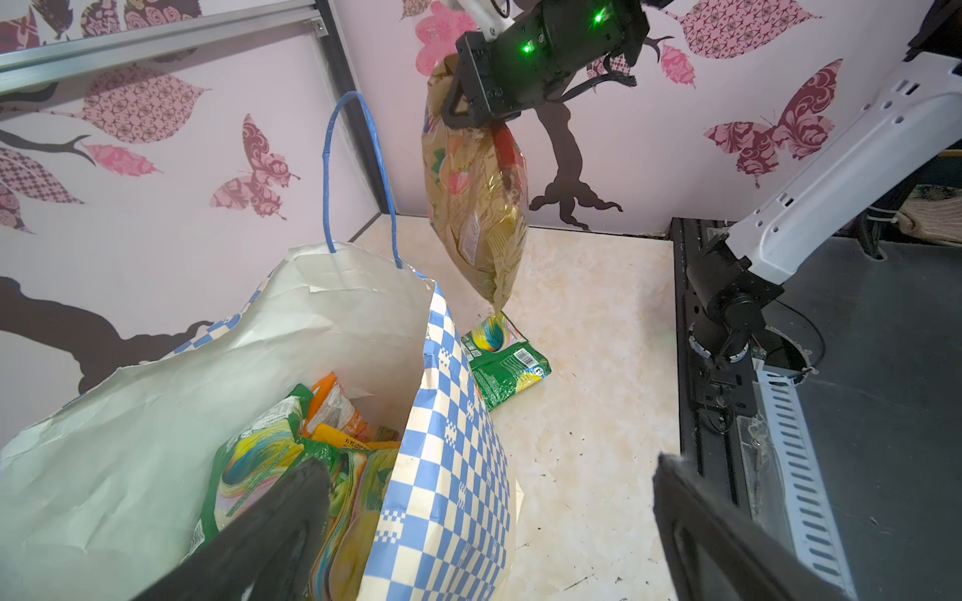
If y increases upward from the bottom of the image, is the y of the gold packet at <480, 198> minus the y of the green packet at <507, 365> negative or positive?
positive

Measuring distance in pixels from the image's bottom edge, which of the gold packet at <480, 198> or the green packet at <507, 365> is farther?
the gold packet

